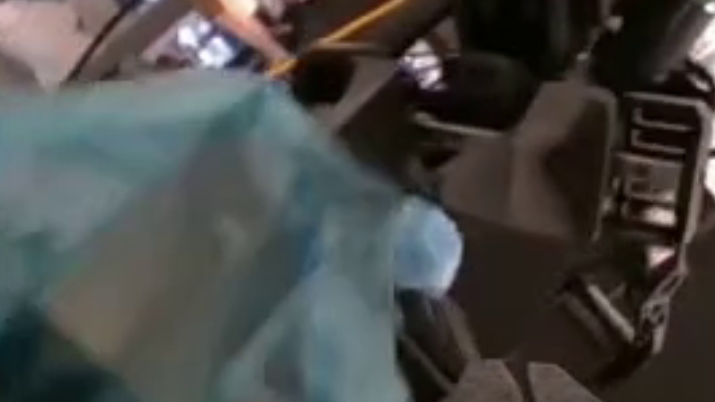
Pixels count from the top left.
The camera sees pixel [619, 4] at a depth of 39.4 cm.
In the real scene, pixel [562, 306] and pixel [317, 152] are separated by 40.9 cm, point to point.
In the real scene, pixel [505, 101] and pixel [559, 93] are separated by 3.9 cm, point to point.
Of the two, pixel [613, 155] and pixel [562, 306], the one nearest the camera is pixel [613, 155].
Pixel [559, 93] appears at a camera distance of 33.1 cm.
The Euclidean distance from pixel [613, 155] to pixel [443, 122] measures 7.8 cm.
